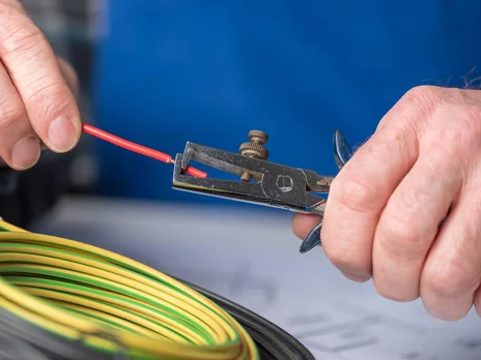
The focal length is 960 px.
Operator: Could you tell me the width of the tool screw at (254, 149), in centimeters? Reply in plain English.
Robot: About 1.1 centimetres across.
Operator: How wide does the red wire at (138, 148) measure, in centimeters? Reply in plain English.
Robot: Around 0.3 centimetres, I'd say.
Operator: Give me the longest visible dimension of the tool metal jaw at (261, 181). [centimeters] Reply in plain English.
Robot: around 5.6 centimetres
